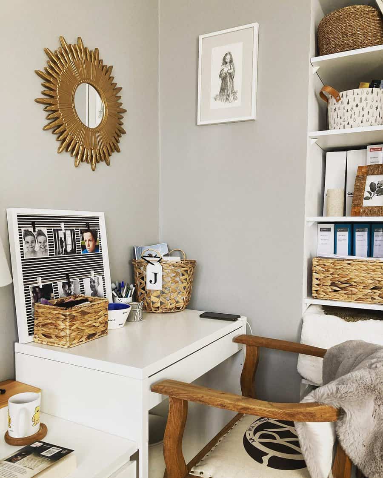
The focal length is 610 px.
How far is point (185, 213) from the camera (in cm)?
236.0
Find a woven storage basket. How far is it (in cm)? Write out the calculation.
Position in the image: (70, 322)
Edges: (35, 329), (107, 315)
Span in pixels = √((107 - 35)² + (329 - 315)²) = 73 px
Real span ≈ 21.0 cm
Depth = focal length · real span / span in pixels = 610 · 21.0 / 73 = 175.5 cm
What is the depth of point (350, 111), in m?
2.067
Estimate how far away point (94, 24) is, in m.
2.046
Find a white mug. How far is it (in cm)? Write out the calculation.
Position in the image: (24, 415)
Edges: (19, 438), (28, 392)
Span in pixels = √((28 - 19)² + (438 - 392)²) = 47 px
Real span ≈ 12.0 cm
Depth = focal length · real span / span in pixels = 610 · 12.0 / 47 = 155.7 cm
